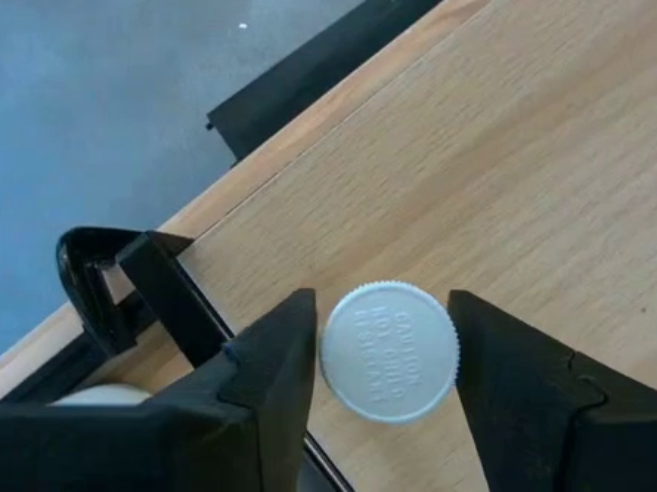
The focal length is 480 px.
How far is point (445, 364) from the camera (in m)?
0.088
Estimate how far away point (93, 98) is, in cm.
121.3
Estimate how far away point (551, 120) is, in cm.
15.3
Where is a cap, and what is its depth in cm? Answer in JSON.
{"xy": [387, 347], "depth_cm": 8.9}
